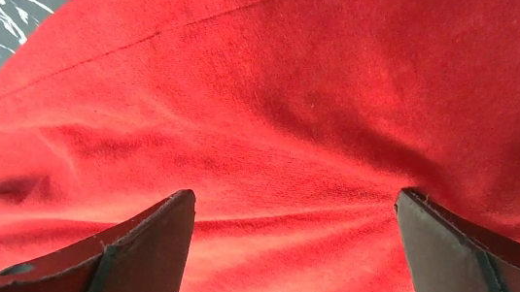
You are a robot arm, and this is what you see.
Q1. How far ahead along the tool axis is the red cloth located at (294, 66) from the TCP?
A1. Approximately 0.8 in

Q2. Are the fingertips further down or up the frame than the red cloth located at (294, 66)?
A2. Down

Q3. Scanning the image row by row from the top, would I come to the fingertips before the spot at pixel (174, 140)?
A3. No

